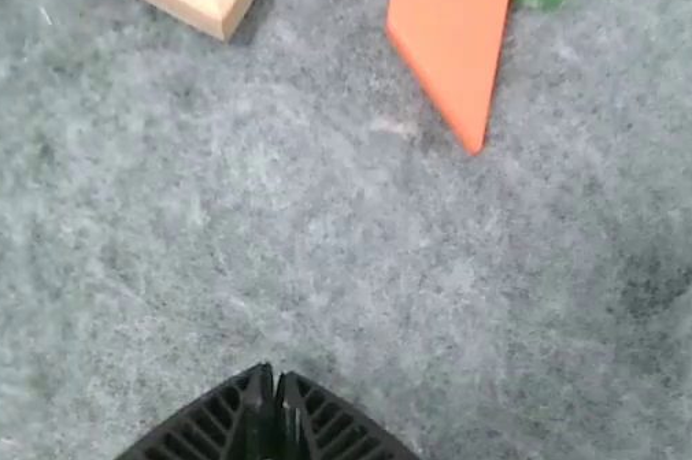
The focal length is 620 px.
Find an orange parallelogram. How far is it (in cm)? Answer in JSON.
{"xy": [454, 29], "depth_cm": 15.1}
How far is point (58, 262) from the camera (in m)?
0.153
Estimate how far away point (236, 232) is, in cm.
15.6
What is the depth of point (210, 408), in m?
0.118
